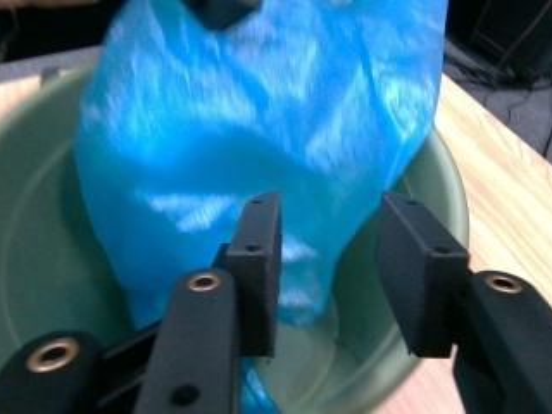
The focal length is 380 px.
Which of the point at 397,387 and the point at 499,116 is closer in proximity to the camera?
the point at 397,387

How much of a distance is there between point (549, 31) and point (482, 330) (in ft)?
5.439

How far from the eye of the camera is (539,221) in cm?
38.7

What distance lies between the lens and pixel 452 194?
157 millimetres

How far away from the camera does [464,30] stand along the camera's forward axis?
1514 millimetres

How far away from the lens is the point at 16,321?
6.28 inches

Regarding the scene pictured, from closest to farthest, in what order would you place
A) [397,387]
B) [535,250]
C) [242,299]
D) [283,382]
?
[242,299], [397,387], [283,382], [535,250]

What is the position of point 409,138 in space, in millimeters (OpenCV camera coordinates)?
(60, -30, 164)

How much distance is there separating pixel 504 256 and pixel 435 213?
259 millimetres

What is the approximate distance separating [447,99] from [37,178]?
0.493 meters

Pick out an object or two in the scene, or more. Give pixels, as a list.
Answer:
- bag [273, 112]

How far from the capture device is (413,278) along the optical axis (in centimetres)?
7.9

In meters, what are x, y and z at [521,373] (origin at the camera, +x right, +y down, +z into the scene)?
(0.033, 0.022, 0.049)

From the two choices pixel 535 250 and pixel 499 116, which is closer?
pixel 535 250

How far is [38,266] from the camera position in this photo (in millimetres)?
192

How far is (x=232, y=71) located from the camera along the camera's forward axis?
6.17 inches

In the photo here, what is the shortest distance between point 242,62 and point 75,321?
0.163 m

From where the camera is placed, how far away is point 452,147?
1.478ft
